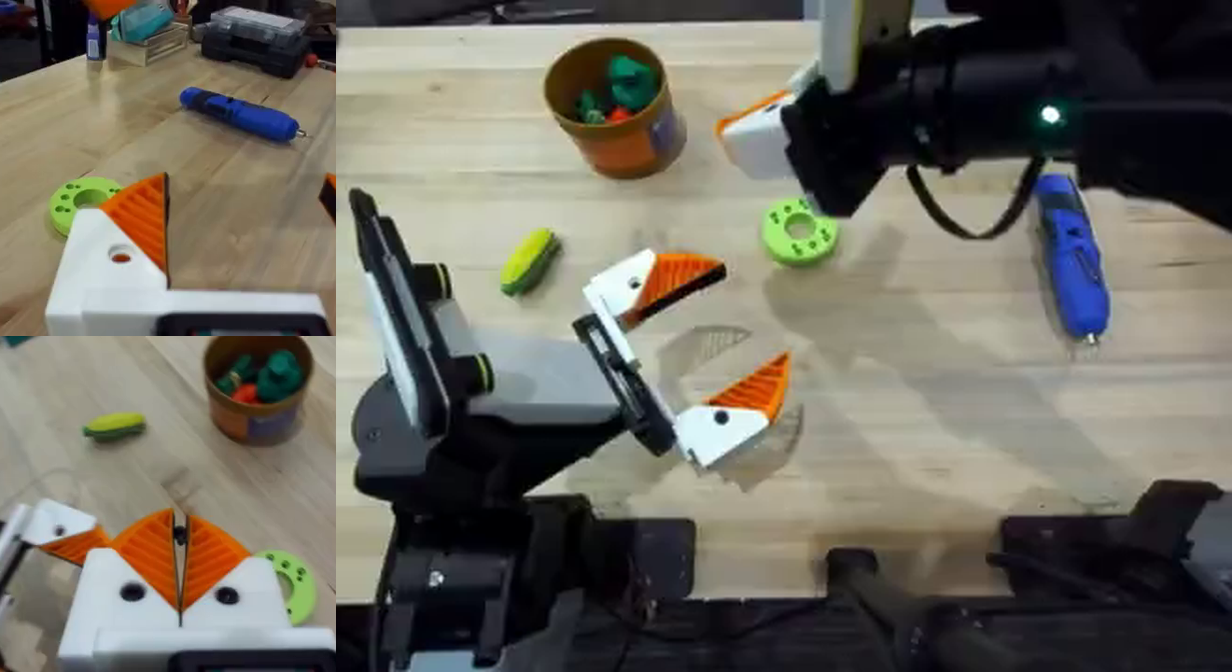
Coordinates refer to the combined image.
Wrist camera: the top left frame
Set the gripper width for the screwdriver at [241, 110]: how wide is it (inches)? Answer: 1.8 inches
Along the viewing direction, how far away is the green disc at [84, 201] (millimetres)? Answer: 402 millimetres
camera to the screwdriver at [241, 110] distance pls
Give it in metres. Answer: 0.550 metres
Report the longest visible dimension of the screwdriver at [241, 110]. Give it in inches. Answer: 8.8 inches
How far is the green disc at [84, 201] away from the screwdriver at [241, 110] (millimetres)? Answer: 298 millimetres
